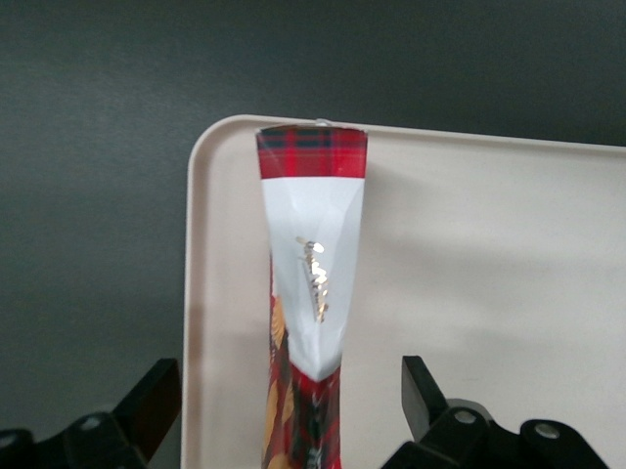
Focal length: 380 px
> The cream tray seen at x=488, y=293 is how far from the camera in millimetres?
Approximately 253 mm
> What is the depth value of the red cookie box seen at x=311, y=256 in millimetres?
Approximately 122 mm
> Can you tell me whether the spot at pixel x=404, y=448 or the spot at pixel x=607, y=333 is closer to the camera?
The spot at pixel x=404, y=448
